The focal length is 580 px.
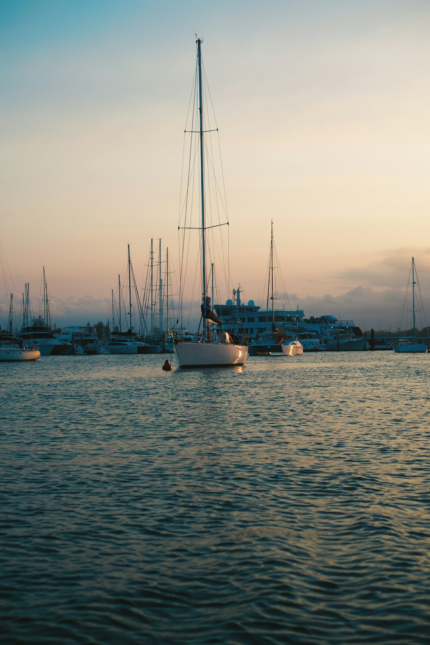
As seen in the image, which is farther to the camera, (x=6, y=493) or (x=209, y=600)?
(x=6, y=493)

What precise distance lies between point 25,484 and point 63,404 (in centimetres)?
1715

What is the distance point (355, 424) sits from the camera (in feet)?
67.7

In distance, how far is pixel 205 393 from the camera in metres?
32.6

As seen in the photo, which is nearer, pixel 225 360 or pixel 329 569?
pixel 329 569

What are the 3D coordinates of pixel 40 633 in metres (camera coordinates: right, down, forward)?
(-1.78, 3.18, 5.97)

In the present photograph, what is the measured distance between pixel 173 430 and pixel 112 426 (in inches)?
99.6

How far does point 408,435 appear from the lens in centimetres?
1808

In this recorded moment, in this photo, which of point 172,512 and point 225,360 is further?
point 225,360

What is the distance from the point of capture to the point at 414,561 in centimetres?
784

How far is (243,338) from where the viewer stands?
182 ft

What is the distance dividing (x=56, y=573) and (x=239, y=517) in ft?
10.9

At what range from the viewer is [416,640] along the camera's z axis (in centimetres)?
581

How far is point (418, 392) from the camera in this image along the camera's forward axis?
3459 centimetres

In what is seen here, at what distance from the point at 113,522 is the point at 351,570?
3944 millimetres

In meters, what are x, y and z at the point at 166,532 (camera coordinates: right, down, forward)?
(-0.75, 3.25, 9.02)

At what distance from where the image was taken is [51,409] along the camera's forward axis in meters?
26.4

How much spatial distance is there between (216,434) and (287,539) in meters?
9.98

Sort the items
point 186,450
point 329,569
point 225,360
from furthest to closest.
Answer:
1. point 225,360
2. point 186,450
3. point 329,569

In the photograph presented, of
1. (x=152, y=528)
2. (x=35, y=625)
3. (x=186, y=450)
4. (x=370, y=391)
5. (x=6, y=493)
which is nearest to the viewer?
(x=35, y=625)

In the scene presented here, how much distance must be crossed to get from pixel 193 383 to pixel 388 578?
3144 cm

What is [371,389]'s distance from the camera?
3684 centimetres

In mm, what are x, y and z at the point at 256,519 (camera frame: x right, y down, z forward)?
(692, 3246, 9633)
